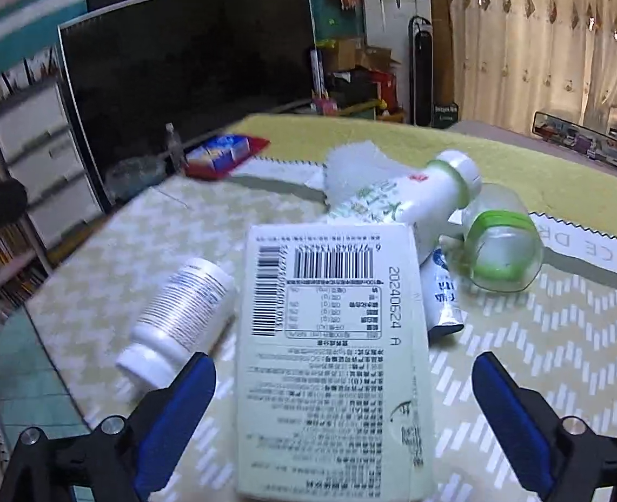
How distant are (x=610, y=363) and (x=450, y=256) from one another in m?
0.14

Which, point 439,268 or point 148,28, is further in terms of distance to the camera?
point 148,28

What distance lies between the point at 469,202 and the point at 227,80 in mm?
1772

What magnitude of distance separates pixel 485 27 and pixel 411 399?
2875 mm

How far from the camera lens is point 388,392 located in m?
0.11

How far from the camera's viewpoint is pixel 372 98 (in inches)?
80.61

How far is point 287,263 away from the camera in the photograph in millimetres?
135

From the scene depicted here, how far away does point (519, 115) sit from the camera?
2111mm

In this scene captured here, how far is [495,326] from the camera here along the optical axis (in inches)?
6.95

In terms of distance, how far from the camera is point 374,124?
414 millimetres

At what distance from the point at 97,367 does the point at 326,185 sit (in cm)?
26.1

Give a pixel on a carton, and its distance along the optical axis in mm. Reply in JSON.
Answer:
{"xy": [330, 371], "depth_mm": 117}

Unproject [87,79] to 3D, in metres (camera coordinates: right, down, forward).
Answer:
(-0.990, -0.756, 1.081)

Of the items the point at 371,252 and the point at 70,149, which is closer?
the point at 371,252

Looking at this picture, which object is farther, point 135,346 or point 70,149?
point 70,149

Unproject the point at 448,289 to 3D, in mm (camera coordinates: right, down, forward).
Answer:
(82, 22, 183)

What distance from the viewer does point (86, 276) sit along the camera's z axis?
287mm

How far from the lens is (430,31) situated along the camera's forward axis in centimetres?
182.6

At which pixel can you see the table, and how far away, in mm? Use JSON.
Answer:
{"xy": [590, 371], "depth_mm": 134}
